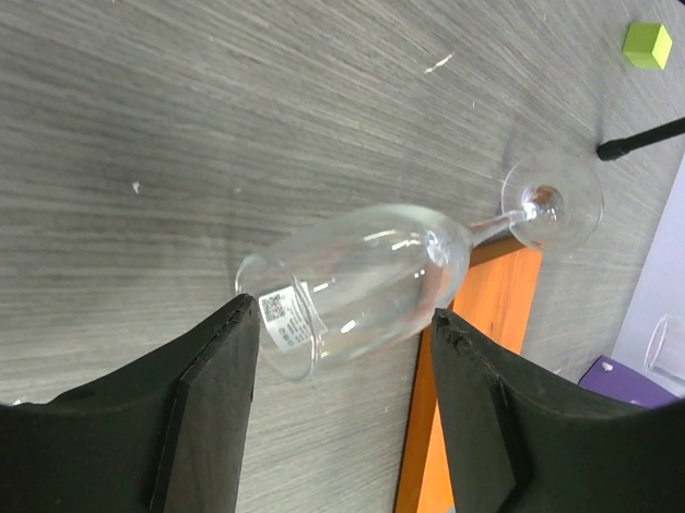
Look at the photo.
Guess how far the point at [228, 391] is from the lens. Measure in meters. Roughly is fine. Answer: Around 0.11 meters
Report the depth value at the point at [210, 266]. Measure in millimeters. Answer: Around 175 millimeters
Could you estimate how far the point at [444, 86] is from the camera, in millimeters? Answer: Around 241 millimeters
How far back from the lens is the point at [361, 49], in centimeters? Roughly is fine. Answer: Around 20 centimeters
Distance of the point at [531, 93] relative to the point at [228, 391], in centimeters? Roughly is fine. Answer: Around 29 centimeters
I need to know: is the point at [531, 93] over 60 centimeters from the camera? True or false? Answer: False
